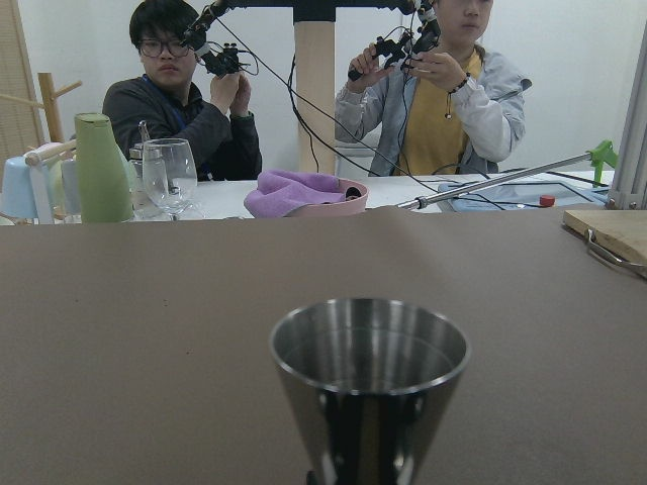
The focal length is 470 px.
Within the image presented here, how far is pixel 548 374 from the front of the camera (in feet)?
1.026

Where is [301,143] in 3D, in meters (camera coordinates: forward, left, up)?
(1.189, 0.056, 0.256)

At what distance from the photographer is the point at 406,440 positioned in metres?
0.152

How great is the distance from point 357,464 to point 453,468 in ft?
0.360

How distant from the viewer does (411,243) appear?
0.545 m

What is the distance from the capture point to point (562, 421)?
10.67 inches

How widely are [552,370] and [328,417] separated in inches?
8.95

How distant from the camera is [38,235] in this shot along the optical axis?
58.0 cm

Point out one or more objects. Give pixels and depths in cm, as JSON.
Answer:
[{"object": "jigger", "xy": [369, 369], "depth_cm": 19.2}]

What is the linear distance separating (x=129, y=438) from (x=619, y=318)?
0.371 metres

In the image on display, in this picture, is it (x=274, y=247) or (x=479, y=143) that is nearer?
(x=274, y=247)

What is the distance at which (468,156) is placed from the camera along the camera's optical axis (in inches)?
53.57

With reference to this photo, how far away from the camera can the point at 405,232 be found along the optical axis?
579 millimetres

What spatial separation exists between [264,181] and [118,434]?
582mm

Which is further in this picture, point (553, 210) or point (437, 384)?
point (553, 210)

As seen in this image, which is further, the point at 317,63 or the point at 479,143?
the point at 479,143

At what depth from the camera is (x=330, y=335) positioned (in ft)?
0.650

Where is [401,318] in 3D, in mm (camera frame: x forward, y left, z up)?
(200, -33, -31)
